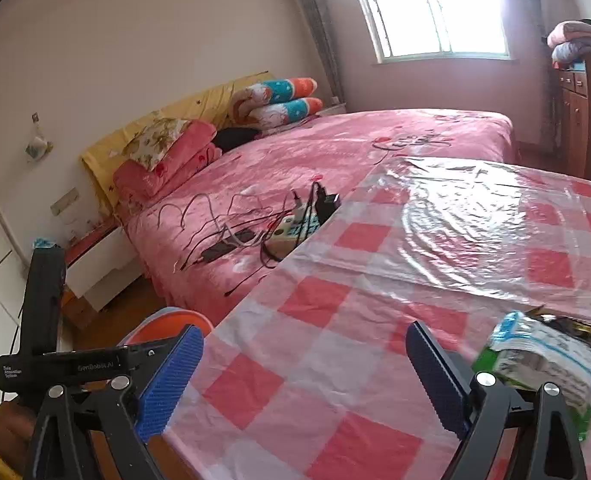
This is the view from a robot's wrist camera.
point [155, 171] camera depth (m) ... 1.33
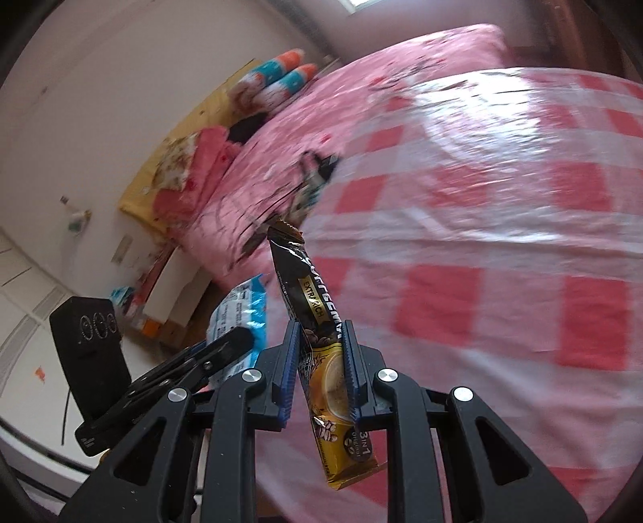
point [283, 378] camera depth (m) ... 0.08
